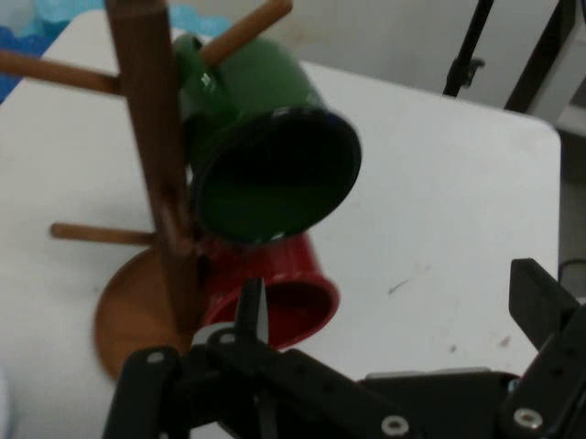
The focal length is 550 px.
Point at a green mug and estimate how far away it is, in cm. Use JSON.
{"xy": [276, 159], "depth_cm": 33.3}
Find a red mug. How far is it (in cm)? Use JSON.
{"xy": [302, 297], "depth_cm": 41.4}
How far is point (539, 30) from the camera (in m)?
0.98
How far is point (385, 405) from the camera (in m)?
0.10
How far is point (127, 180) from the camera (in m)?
0.54
